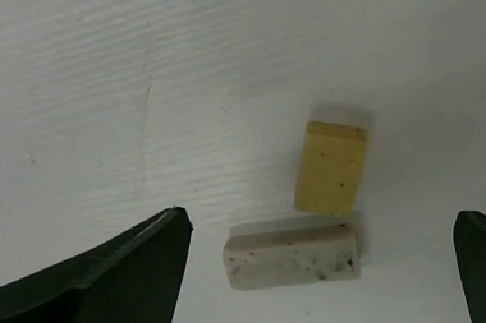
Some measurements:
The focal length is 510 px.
The yellowish eraser @ [331, 166] sits 3.5 cm from the gripper's fingertips.
The distance separating the pale speckled eraser @ [293, 255] from the fingertips is 5.4 cm.
